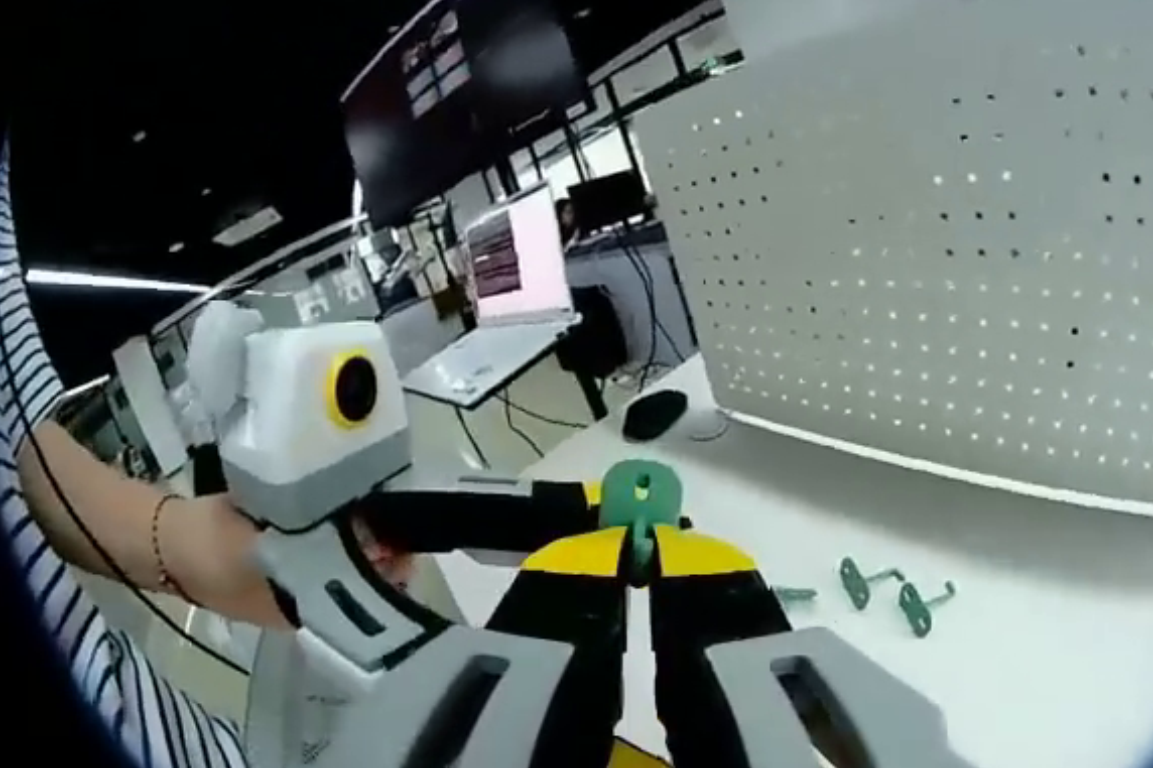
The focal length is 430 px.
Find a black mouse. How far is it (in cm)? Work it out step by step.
Pixel: (656, 412)
Opposite edges: (624, 427), (686, 402)
Apparent span = √((686 − 624)² + (427 − 402)²) = 67 px
True span ≈ 8.9 cm
Depth = focal length × true span / apparent span = 430 × 8.9 / 67 = 57.1 cm
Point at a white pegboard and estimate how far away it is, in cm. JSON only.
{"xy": [960, 226], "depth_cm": 22.2}
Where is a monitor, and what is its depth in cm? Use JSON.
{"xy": [605, 200], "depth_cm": 294.0}
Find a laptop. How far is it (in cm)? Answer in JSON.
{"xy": [517, 281], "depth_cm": 79.5}
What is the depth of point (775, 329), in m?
0.40
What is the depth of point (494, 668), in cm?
4.9
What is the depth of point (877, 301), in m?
0.30
